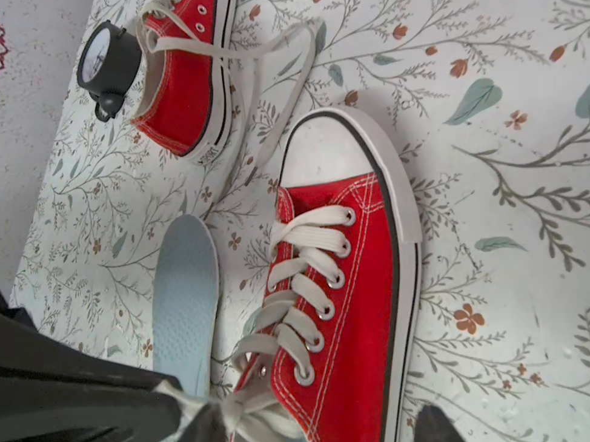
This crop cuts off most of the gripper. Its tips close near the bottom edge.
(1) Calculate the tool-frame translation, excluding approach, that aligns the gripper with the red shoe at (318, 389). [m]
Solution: Move 0.002 m left and 0.064 m down.
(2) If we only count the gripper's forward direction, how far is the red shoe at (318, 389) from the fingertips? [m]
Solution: 0.064 m along the approach axis.
